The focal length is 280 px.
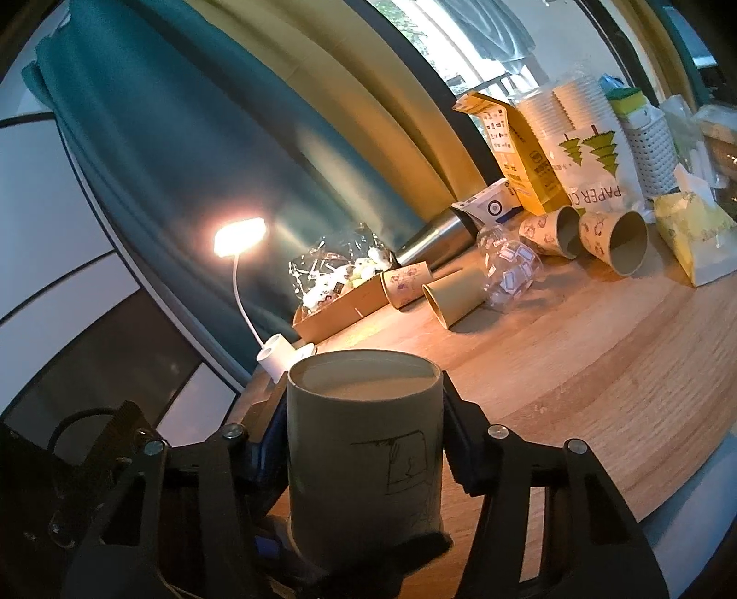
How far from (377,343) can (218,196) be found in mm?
480

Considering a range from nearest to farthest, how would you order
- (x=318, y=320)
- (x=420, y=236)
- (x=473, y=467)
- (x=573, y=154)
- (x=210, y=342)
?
(x=473, y=467)
(x=573, y=154)
(x=420, y=236)
(x=318, y=320)
(x=210, y=342)

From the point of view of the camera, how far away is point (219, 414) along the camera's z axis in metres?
0.57

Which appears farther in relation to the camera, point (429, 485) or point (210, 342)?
point (210, 342)

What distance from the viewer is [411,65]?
477 mm

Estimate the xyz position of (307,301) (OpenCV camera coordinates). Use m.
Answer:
(-0.117, -0.002, 0.582)

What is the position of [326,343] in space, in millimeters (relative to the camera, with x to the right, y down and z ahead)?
(-81, 87, 602)

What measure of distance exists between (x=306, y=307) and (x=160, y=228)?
42.4cm

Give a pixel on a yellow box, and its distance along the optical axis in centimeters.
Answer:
[521, 157], 36.1 centimeters

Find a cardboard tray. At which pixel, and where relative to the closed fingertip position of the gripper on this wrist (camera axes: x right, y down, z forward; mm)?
(341, 304), offset (-48, -31, 451)

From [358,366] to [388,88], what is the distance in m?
0.53

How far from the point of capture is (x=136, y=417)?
4.30 inches

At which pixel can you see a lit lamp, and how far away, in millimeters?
(240, 237), 479 millimeters

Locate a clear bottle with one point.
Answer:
(509, 270)

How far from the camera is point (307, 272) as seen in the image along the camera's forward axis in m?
0.63

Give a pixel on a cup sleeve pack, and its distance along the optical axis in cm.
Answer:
[585,152], 25.1 cm

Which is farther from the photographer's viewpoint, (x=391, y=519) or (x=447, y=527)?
(x=447, y=527)

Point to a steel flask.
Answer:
(438, 240)

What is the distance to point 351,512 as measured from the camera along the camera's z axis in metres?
0.07

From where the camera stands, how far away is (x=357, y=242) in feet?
2.03

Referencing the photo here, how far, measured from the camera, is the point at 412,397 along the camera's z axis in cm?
7.4

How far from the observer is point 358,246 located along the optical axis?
0.62 metres

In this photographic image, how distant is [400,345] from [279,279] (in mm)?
365
